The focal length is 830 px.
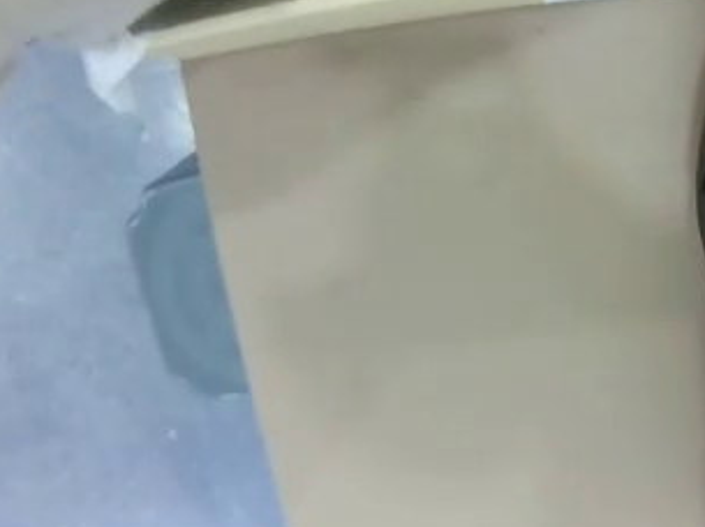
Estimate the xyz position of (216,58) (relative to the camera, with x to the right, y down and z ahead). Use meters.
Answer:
(-0.063, -0.092, 0.369)

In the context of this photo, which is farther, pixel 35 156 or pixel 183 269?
pixel 35 156

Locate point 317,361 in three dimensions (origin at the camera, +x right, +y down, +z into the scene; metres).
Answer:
(-0.017, 0.046, 0.394)

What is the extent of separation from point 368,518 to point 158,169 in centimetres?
101.0

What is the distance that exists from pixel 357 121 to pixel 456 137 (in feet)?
0.145

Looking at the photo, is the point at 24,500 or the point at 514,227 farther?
the point at 24,500

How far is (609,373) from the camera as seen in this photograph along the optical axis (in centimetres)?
36.5

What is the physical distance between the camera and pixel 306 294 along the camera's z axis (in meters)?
0.387

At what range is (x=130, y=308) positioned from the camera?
1.394 m

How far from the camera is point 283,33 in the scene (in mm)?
304

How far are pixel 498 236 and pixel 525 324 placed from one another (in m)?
0.042

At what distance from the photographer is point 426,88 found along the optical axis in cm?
35.3

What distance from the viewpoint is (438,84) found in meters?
0.351

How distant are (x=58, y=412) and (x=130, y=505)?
0.218 metres

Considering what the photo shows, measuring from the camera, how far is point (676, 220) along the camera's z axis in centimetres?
34.2

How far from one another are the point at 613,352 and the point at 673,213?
69 mm

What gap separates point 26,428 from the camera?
59.38 inches

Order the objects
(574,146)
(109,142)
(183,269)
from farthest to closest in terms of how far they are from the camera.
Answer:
(109,142) → (183,269) → (574,146)

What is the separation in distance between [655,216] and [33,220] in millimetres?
1264

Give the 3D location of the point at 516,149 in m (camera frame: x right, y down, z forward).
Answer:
(0.069, -0.049, 0.350)

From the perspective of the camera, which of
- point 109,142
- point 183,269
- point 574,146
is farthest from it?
point 109,142

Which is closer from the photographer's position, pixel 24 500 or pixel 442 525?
pixel 442 525

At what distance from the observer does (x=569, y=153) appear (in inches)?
13.60
